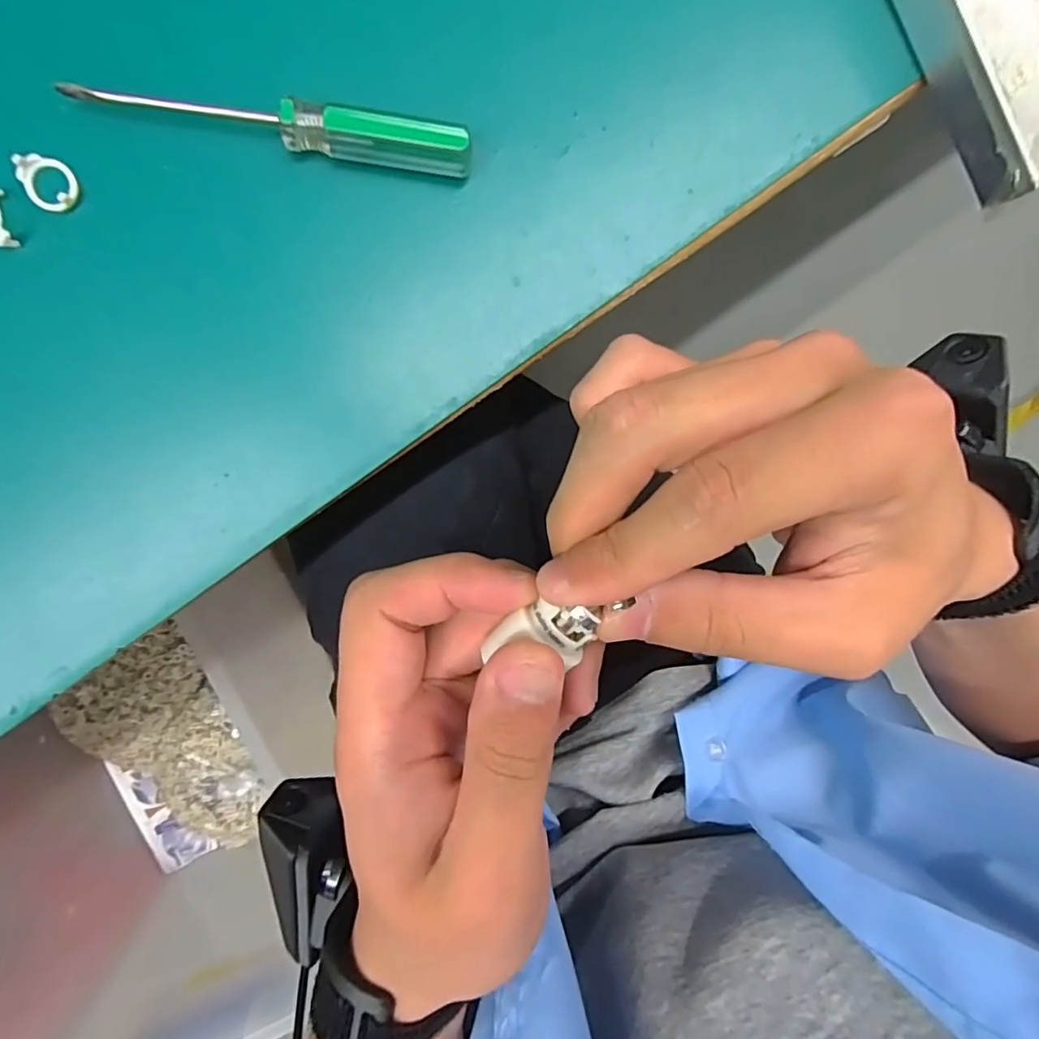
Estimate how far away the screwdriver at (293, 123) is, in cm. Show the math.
Opposite edges: (54, 86), (469, 155)
Real span across the line of sight: about 12.6 cm
Span in the image = sqrt((469 - 54)^2 + (155 - 86)^2) = 421 px
Focal length: about 550 px
Distance from the camera = focal length * real span / span in the image = 550 * 12.6 / 421 = 16.5 cm
